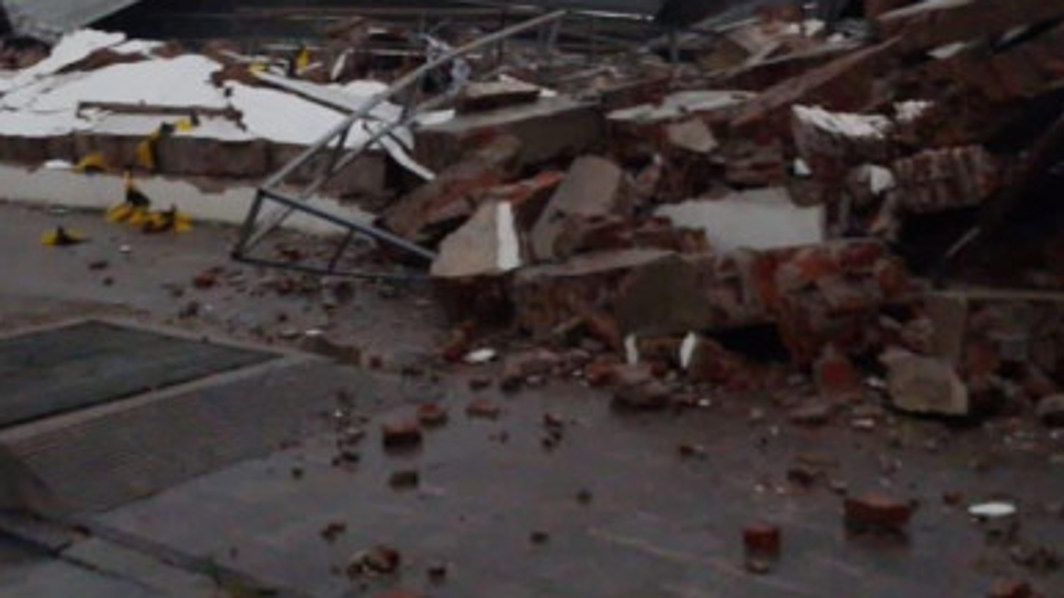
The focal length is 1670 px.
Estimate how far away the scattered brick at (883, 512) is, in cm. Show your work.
Endpoints: (842, 513), (913, 513)
Real span ≈ 20.5 cm
Span in the image = 913 − 842 = 71 px
Depth = focal length × real span ÷ span in the image = 1670 × 20.5 ÷ 71 = 482.2 cm
